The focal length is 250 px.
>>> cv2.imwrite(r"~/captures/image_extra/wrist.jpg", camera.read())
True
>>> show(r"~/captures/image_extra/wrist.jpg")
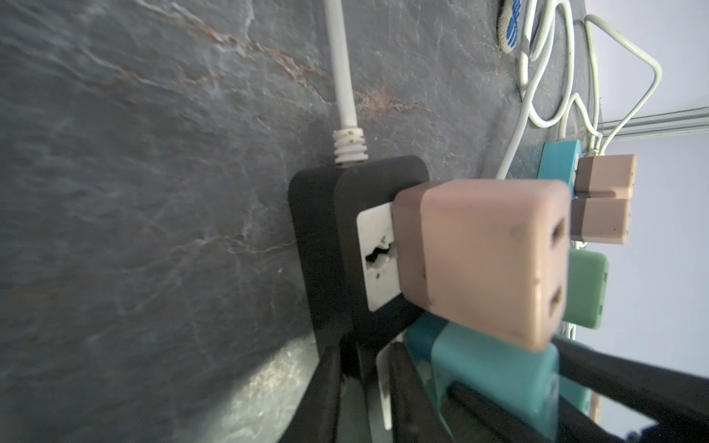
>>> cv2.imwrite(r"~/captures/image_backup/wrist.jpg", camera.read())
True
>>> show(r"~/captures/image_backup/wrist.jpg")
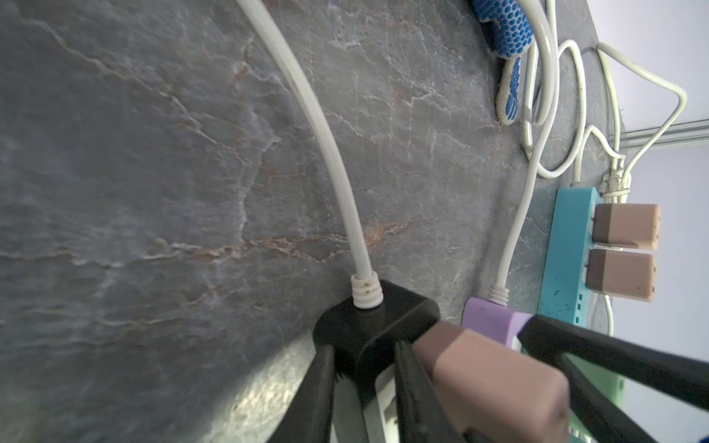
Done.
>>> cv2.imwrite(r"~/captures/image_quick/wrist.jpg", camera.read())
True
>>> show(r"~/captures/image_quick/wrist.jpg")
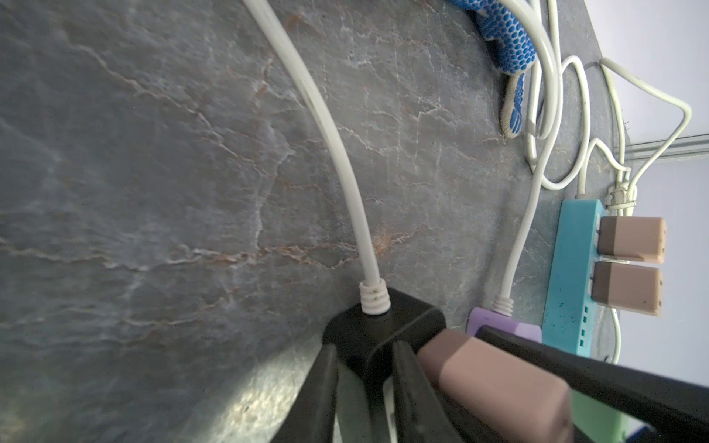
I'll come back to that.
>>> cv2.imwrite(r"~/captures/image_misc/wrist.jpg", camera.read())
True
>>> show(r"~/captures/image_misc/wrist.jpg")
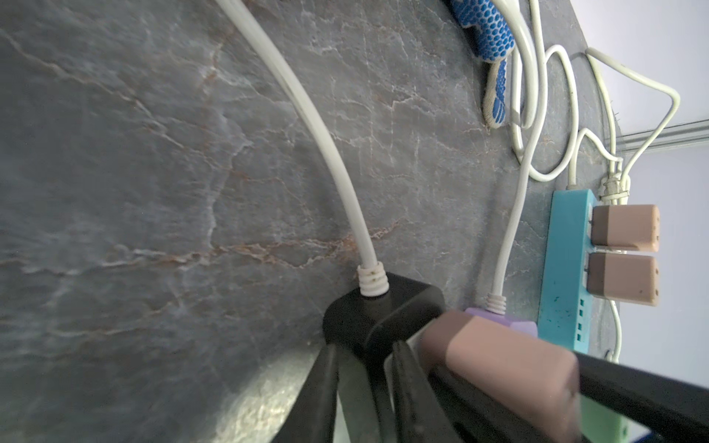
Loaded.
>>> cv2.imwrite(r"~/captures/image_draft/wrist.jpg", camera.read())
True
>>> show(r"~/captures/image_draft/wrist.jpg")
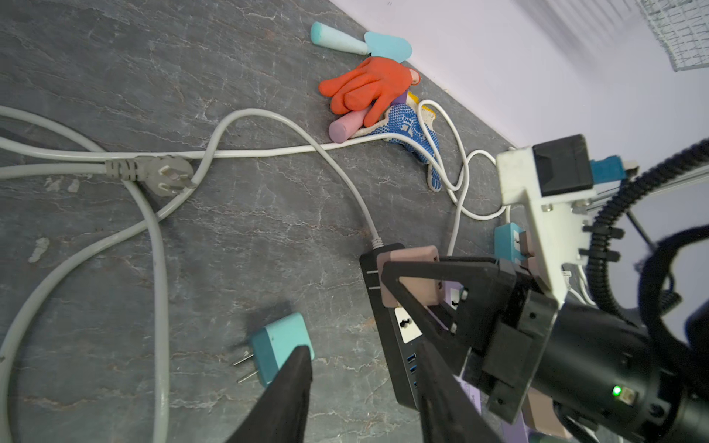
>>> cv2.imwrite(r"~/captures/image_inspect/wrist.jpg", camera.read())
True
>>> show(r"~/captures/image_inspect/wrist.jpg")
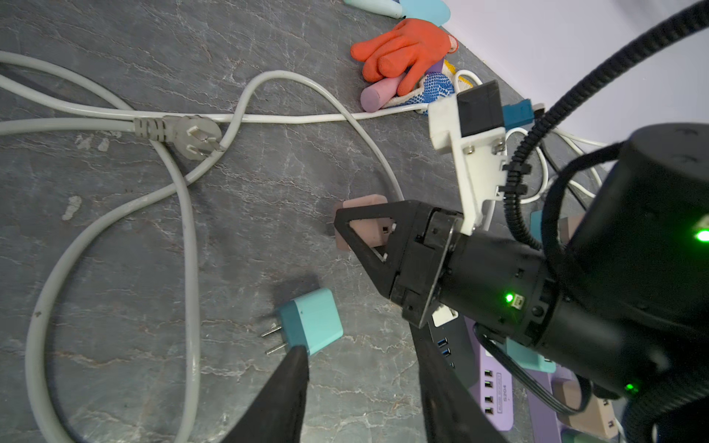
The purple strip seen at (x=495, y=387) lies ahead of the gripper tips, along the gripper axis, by 9.6 centimetres.
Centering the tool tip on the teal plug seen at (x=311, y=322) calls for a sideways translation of 3.7 centimetres to the left.
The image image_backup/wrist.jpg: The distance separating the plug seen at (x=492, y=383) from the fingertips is 4.5 centimetres.
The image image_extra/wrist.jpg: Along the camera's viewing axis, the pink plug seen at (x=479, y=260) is 6.8 centimetres out.
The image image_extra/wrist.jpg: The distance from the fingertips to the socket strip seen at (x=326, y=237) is 4.7 centimetres.
